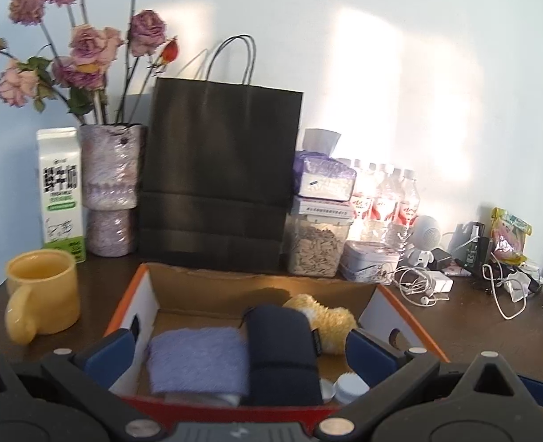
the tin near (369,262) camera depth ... 0.615 m.
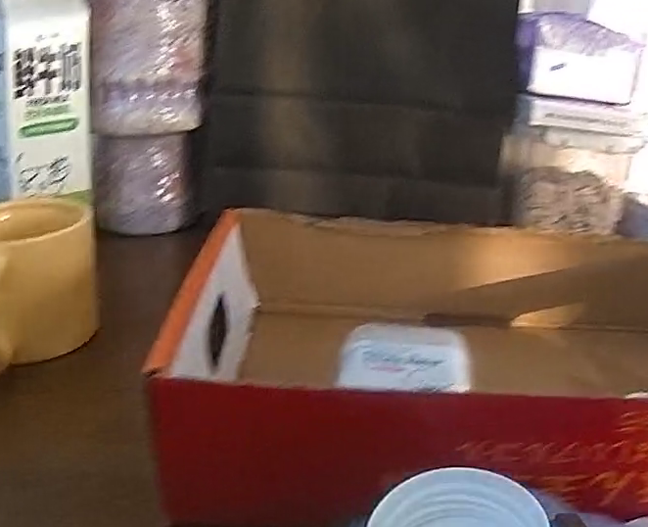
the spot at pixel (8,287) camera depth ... 0.392 m.
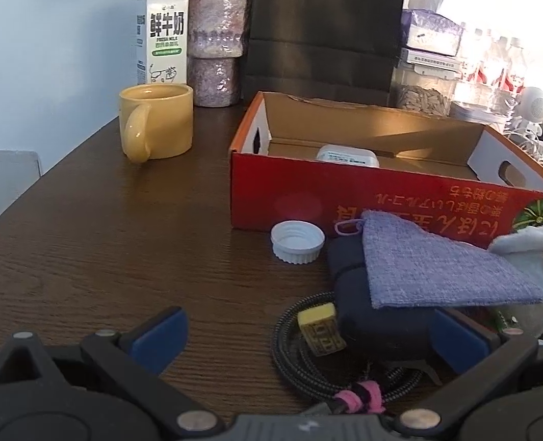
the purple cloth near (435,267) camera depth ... 0.210 m.
